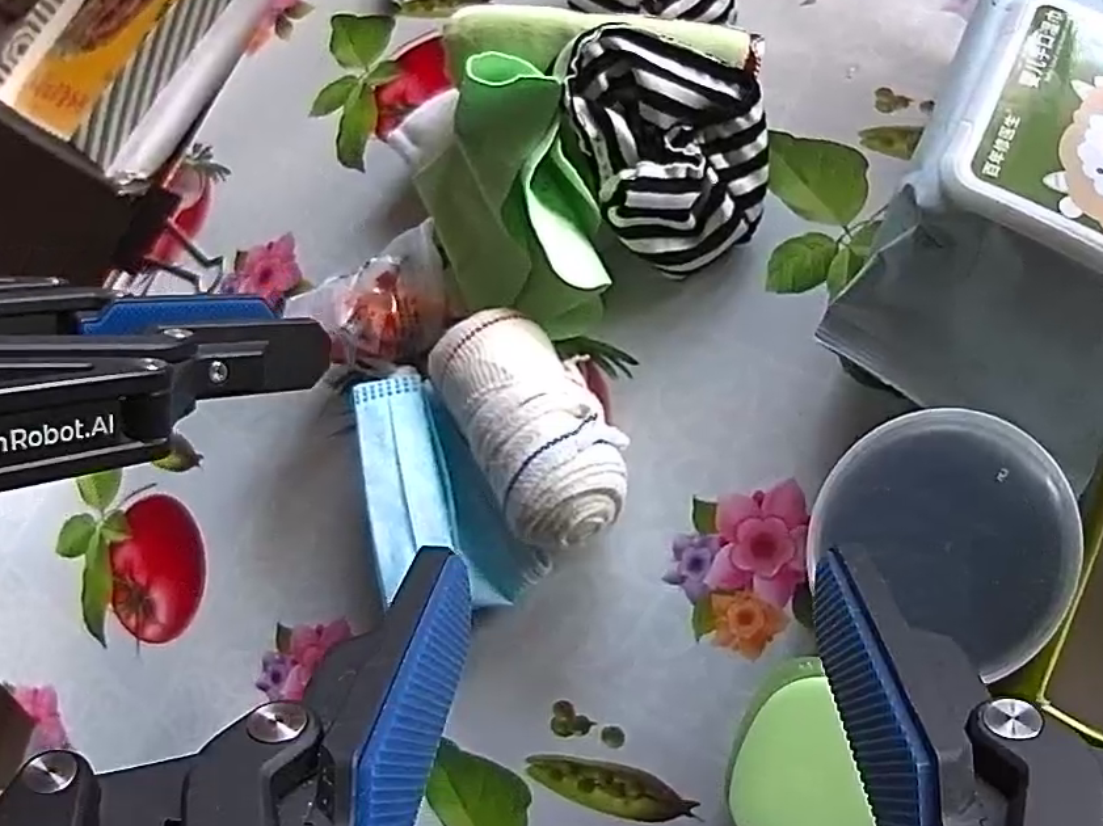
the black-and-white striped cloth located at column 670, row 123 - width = 6.0 cm
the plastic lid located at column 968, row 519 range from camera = 18.5 cm
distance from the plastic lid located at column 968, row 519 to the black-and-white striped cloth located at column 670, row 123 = 15.6 cm
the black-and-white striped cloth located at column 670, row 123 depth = 25.9 cm
